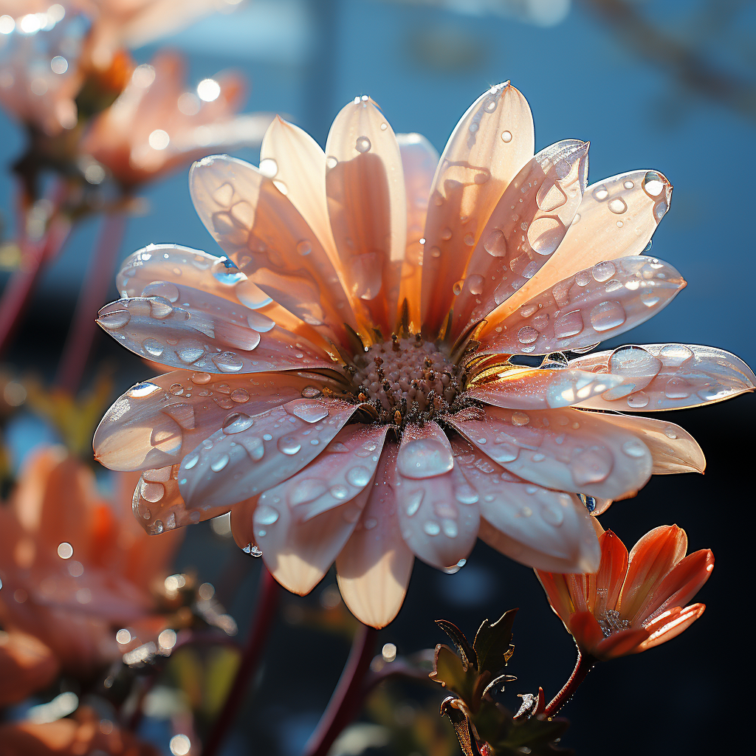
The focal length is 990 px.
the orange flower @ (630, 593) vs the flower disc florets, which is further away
flower disc florets
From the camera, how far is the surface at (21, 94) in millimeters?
143
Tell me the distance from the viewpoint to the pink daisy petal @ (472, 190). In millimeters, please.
99
